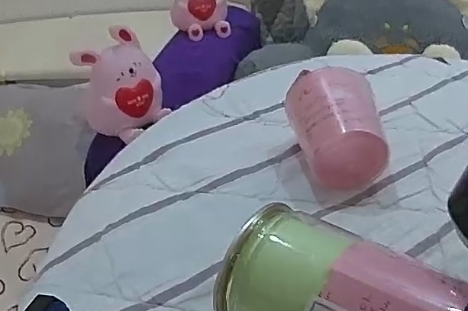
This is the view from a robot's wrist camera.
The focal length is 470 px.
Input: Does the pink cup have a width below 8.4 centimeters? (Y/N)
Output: Y
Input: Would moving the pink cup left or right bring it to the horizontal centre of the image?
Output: left
